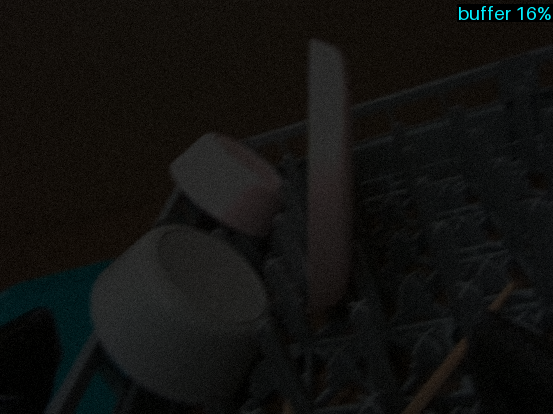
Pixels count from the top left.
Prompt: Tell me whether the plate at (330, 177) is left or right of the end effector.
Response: right

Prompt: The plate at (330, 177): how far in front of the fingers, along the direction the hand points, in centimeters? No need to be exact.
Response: 12

